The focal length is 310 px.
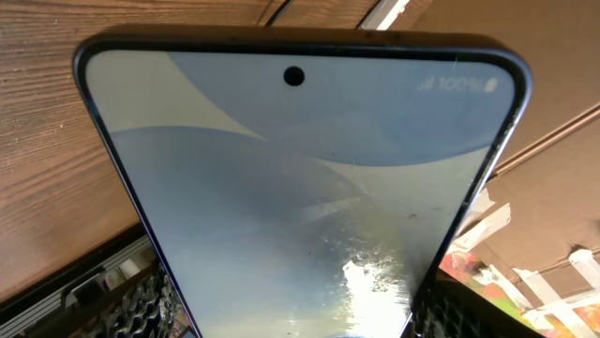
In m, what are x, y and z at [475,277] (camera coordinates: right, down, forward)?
(0.582, 0.358, 1.004)

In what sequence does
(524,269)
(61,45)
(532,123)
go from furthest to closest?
1. (524,269)
2. (532,123)
3. (61,45)

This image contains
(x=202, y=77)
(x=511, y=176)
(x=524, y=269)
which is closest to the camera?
(x=202, y=77)

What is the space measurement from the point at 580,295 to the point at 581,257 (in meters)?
0.13

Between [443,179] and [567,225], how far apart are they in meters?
1.01

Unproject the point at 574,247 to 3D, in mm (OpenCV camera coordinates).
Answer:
(740, 210, 816)

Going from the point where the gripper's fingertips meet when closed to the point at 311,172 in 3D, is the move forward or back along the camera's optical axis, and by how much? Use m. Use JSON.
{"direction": "back", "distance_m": 0.030}

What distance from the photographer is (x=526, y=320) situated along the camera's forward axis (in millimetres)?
979

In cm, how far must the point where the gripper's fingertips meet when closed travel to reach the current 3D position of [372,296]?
2.3

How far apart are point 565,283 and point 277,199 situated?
1.15 meters

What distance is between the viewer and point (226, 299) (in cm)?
9.5

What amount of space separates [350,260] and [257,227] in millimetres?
27

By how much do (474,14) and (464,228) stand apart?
24.11 inches

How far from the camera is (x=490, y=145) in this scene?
0.06 meters

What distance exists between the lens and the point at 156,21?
0.17 m

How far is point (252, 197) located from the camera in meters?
0.07

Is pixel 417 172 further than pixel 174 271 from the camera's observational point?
No

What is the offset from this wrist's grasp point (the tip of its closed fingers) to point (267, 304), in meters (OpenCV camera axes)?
(-0.010, 0.010, 0.003)

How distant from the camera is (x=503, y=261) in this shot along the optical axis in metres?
0.93

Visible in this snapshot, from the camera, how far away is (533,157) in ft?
2.55

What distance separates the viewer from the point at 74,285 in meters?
0.34

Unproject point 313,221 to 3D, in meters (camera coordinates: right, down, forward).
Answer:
(0.003, 0.013, 0.074)

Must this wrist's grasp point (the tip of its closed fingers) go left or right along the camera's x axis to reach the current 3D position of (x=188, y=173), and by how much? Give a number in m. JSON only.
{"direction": "left", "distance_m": 0.023}

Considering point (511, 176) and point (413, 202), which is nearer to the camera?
point (413, 202)

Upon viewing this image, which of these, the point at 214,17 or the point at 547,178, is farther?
the point at 547,178

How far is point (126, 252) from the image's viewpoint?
15.24 inches

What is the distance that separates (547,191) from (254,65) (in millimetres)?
996
